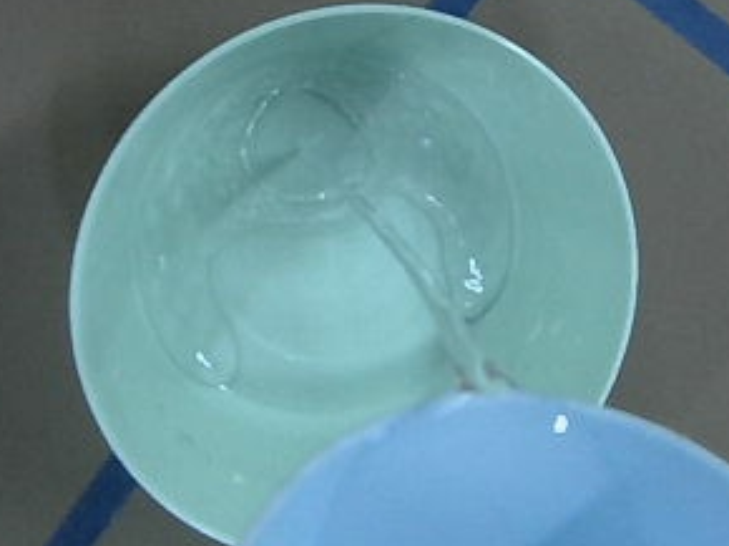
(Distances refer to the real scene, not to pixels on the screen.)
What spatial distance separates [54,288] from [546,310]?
0.376 ft

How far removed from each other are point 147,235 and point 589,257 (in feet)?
0.33

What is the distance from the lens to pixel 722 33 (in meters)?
0.29

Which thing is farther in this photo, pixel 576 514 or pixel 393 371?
pixel 393 371

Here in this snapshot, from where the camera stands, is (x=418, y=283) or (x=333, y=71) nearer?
(x=333, y=71)

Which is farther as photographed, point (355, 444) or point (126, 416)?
point (126, 416)

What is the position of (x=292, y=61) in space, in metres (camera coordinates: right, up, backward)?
(-0.016, 0.046, -0.252)

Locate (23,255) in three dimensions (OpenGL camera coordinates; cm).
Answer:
(-7.7, 0.4, -26.7)

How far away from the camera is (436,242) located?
28.5 centimetres

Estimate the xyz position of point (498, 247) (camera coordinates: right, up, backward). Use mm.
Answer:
(33, 6, -284)

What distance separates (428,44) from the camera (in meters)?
0.24

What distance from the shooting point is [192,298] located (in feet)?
0.90

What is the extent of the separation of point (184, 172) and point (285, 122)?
2.6 cm

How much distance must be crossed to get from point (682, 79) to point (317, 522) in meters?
0.17

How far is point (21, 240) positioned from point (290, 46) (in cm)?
7.8

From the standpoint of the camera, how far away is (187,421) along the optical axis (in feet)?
0.89

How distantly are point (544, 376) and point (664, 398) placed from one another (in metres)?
0.05

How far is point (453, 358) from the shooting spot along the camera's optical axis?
289mm

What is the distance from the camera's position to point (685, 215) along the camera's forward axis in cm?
30.0

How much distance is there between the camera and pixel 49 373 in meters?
0.28

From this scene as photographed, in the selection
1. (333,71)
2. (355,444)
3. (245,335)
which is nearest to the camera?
(355,444)

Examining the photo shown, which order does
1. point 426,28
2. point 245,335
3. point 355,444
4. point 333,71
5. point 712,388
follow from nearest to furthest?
point 355,444 < point 426,28 < point 333,71 < point 245,335 < point 712,388

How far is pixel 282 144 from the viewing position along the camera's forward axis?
0.27 meters
